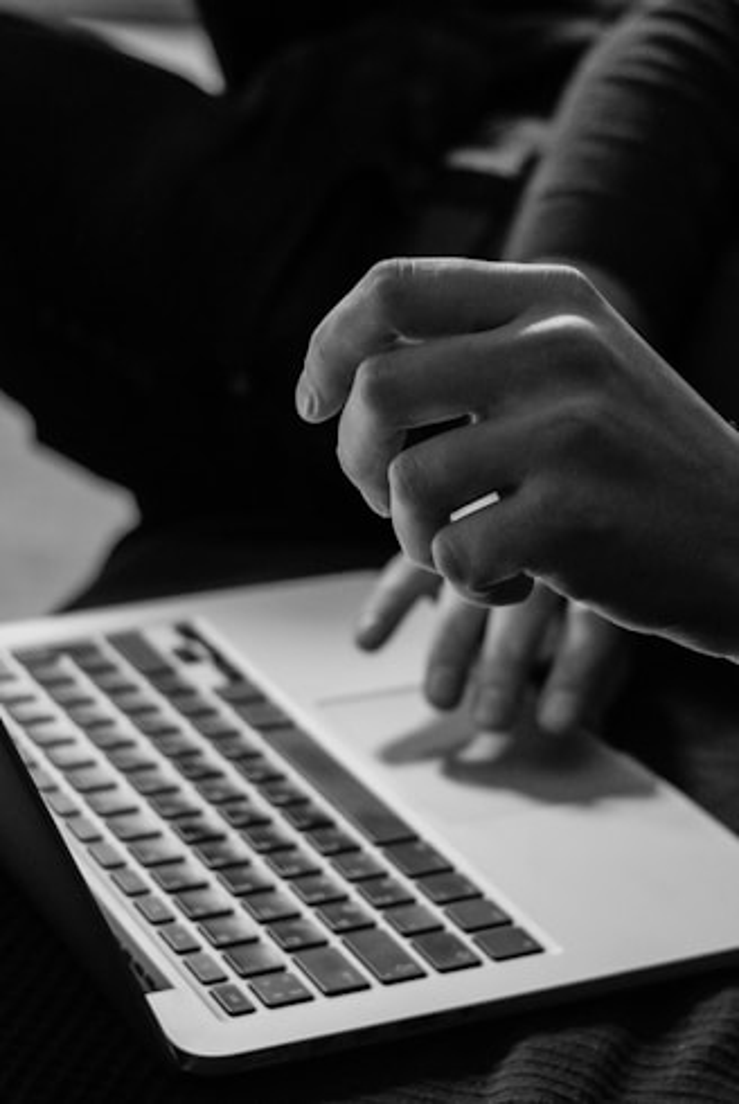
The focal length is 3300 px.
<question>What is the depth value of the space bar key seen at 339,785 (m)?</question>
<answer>It's 1.32 metres away.</answer>
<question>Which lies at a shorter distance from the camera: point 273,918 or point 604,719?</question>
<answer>Going with point 273,918.</answer>
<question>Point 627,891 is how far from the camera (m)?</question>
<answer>Approximately 1.25 metres.</answer>
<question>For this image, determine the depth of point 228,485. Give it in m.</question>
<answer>About 1.71 metres.</answer>
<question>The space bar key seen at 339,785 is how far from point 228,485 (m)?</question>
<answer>Around 0.41 metres, point to point.</answer>
